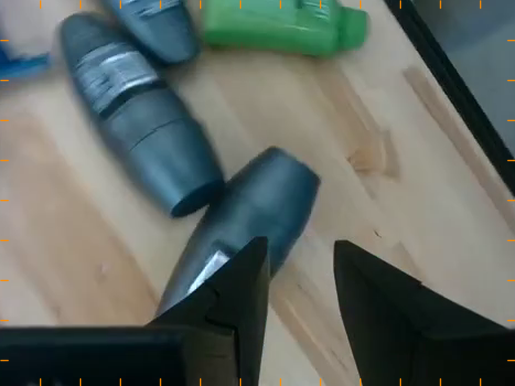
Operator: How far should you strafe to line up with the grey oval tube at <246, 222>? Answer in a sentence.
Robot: The left-right offset of the grey oval tube at <246, 222> with respect to the end effector is 20 millimeters to the left.
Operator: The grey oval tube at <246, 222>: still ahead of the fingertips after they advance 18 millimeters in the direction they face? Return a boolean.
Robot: True
